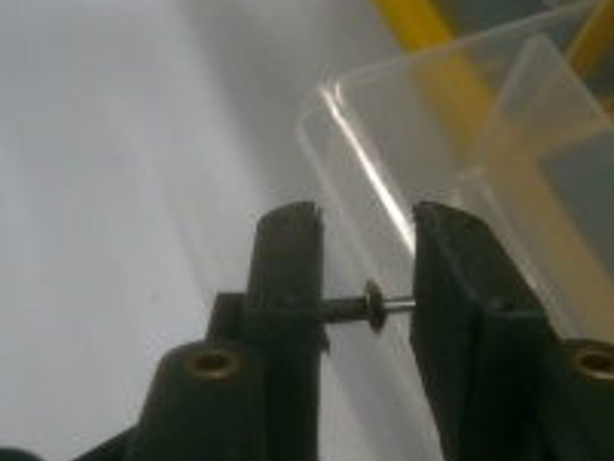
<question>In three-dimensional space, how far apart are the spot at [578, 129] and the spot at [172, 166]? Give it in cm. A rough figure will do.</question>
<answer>It's about 16 cm.</answer>
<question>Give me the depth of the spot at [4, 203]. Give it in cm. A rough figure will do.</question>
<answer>Looks like 26 cm.</answer>
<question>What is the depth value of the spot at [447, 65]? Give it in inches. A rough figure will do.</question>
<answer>7 in, roughly.</answer>
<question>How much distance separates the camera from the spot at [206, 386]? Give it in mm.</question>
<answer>Roughly 67 mm from the viewpoint.</answer>
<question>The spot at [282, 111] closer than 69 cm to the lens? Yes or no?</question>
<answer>Yes.</answer>
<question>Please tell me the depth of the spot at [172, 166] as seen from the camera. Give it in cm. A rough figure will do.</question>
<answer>That's 28 cm.</answer>
